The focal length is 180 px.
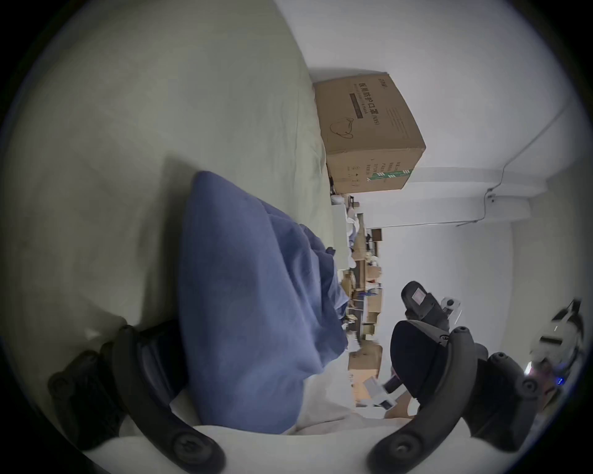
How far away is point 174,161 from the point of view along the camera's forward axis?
2.65 inches

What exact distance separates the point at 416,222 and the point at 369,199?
92.6 cm

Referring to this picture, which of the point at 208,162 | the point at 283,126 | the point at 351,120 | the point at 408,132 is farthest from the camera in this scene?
the point at 351,120

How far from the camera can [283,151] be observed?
0.217 m

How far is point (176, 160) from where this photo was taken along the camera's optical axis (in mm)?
68

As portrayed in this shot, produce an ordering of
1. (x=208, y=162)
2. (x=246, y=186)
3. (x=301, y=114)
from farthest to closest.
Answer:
(x=301, y=114) → (x=246, y=186) → (x=208, y=162)

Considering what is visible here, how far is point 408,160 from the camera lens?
2.333 feet

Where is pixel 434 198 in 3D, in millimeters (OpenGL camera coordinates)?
(2466, 710, -2473)

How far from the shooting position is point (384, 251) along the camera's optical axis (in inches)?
105.62

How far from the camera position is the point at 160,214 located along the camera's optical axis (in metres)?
0.062

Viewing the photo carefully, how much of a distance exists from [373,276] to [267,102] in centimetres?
236.6

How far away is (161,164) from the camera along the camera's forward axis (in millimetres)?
60

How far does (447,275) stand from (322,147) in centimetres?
319.5

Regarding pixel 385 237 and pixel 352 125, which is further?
pixel 385 237

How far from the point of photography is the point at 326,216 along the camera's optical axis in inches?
21.94

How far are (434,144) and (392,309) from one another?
98.12 inches

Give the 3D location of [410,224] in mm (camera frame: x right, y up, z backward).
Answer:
(1930, 221, -2588)

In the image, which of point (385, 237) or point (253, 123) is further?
point (385, 237)

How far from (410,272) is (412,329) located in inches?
122.22

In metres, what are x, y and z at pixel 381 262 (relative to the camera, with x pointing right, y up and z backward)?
(1.394, -0.408, -2.673)

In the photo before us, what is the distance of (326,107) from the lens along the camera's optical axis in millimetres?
761

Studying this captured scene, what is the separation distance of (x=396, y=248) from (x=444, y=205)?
1.277 m

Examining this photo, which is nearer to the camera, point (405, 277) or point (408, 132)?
point (408, 132)
